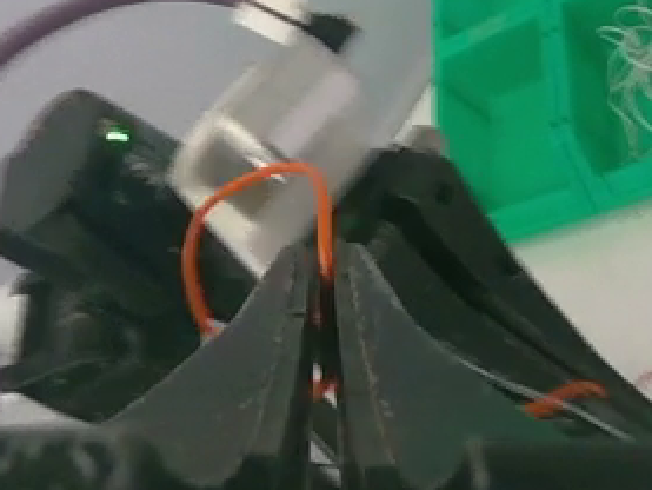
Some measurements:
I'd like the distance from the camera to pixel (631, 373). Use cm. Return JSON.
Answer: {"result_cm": 66.2}
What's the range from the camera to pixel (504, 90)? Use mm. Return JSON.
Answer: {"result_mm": 835}
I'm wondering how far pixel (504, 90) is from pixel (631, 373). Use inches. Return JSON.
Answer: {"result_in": 11.6}
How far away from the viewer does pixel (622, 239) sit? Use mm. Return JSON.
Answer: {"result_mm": 706}
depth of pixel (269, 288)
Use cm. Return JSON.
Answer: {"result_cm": 12.9}
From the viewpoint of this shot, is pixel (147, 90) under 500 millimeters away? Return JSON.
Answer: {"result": false}
